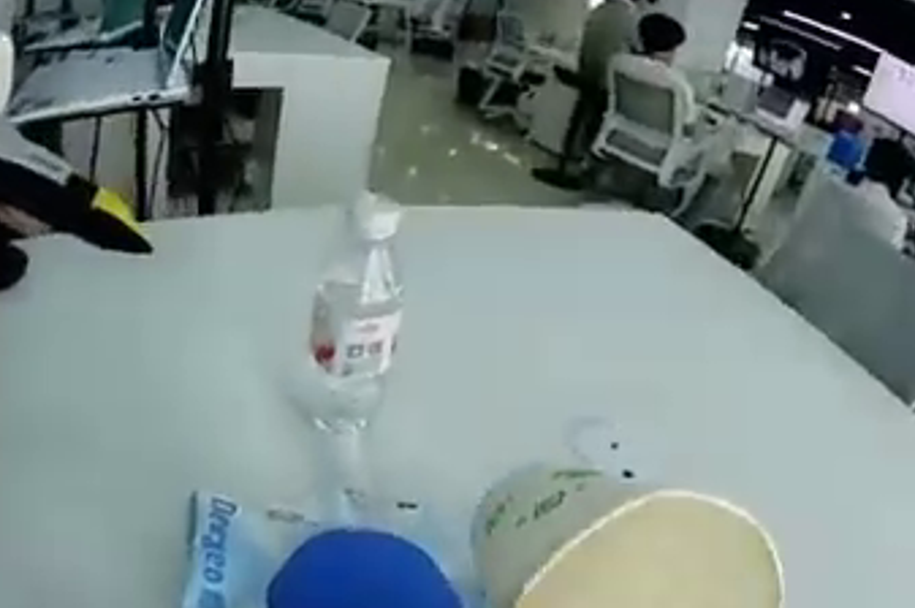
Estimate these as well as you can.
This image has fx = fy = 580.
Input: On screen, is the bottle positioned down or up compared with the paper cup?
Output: up
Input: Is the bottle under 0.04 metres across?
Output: No.
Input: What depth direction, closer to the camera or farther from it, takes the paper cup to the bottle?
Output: farther
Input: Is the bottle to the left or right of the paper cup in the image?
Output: left
